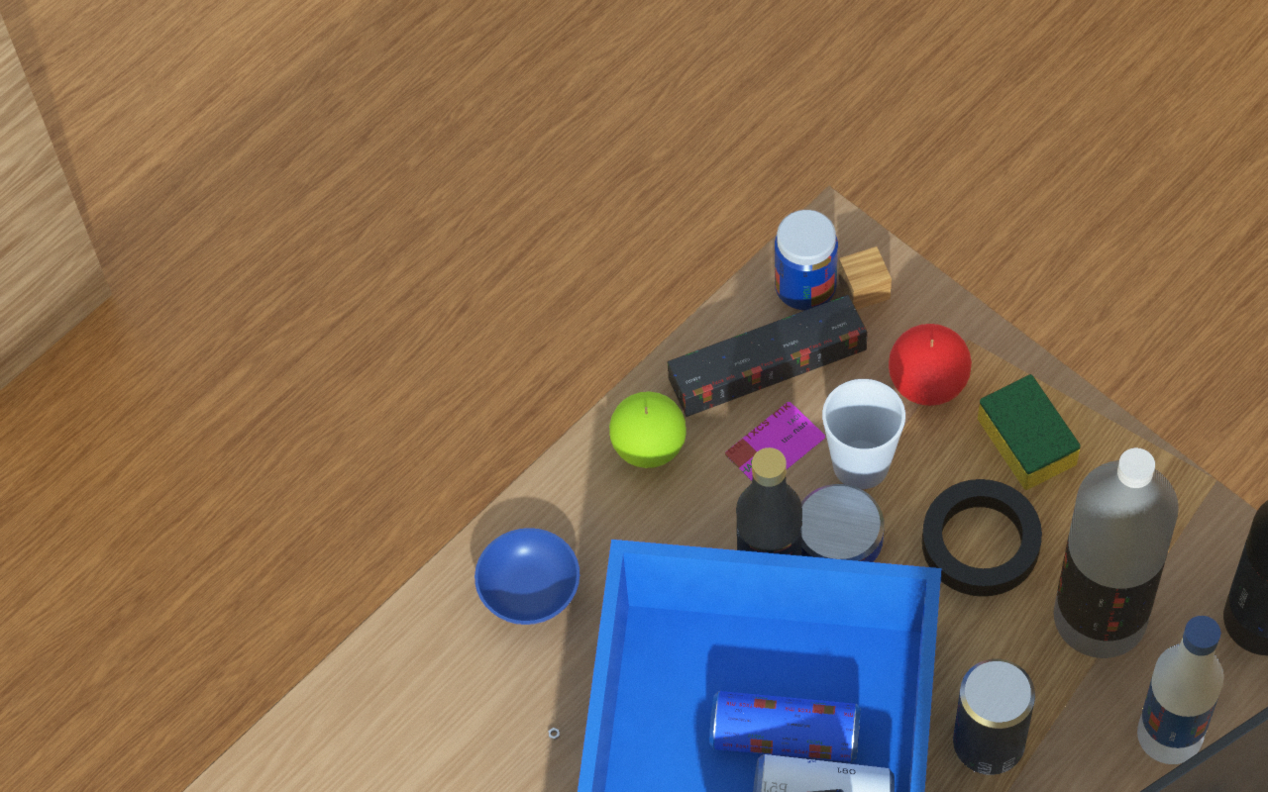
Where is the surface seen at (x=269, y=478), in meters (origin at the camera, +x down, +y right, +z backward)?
(0.105, -0.462, -3.695)

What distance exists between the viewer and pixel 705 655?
8.920ft

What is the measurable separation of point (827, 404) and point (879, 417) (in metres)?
0.07

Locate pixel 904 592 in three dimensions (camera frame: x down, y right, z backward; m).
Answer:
(0.179, 0.247, -2.648)

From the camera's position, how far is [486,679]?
107.12 inches

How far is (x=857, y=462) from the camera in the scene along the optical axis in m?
2.73

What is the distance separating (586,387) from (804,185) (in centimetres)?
41.5

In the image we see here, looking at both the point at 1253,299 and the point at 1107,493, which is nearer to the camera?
the point at 1107,493

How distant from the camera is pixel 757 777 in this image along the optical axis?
258.9 cm

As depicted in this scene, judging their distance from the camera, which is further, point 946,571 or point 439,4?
point 439,4

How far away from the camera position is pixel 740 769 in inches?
104.86

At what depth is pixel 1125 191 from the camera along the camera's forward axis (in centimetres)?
384.4

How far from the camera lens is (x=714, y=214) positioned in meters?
3.85

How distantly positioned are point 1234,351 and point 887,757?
1249 mm

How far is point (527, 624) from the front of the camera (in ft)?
8.91

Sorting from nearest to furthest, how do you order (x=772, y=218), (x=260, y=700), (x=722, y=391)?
(x=722, y=391) → (x=260, y=700) → (x=772, y=218)

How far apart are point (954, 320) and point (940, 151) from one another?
103.8cm
